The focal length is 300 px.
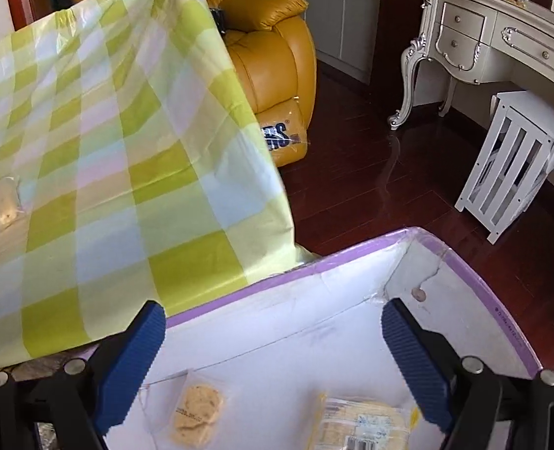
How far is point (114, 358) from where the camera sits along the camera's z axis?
0.071 m

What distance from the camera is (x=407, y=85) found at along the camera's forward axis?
1.209m

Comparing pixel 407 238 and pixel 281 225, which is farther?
pixel 407 238

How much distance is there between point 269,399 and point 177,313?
0.137m

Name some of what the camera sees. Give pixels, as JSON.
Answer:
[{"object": "small clear-wrapped round biscuit", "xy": [197, 414]}]

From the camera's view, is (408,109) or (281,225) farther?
(408,109)

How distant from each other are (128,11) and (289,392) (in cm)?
64.6

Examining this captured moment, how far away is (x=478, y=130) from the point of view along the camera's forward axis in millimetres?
1345

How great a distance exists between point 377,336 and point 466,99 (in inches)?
64.58

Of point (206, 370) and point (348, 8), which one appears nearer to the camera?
point (206, 370)

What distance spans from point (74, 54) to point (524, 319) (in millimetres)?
1408

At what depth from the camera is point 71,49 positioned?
1.335 feet

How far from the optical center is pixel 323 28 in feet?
6.018

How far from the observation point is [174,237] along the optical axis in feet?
0.670

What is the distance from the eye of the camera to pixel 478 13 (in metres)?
0.715

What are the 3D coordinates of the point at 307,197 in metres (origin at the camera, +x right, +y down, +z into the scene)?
(0.113, -0.102, 1.113)

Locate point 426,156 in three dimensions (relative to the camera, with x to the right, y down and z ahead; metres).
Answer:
(0.706, -0.325, 1.286)

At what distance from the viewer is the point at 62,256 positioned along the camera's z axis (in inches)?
7.56
